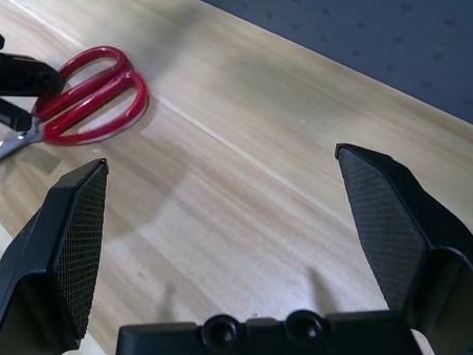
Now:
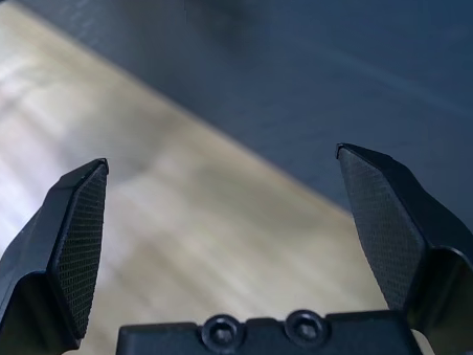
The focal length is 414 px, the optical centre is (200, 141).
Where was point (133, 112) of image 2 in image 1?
[149, 11]
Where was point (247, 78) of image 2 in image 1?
out of view
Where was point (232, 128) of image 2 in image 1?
[257, 10]
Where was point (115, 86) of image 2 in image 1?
out of view
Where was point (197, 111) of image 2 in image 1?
out of view
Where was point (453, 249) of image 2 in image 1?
on the gripper
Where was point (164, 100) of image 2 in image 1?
out of view
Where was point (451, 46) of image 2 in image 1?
out of view
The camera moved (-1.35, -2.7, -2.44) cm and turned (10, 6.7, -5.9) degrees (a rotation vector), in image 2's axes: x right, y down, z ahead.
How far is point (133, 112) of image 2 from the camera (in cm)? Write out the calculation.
In image 1: (149, 11)
Lens distortion: small
Without the rotation = (149, 11) rotated by (-10, -6.7, 5.9) degrees = (112, 78)
Shift in y = 78 − 112 = -34 px
Pixels from centre = 78 − 141 = -63 px
Depth = (focal length × move down − pixels from centre × move ahead) ÷ shift = (414 × (-2.7) − (-63) × (-2.44)) ÷ (-34) = (-1117.8 − 153.72) ÷ (-34) = -1271.52 ÷ (-34) = 37.4 cm
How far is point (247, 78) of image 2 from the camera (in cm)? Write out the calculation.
In image 1: out of view, so can't triangulate
Estimated depth ≈ 28.8 cm
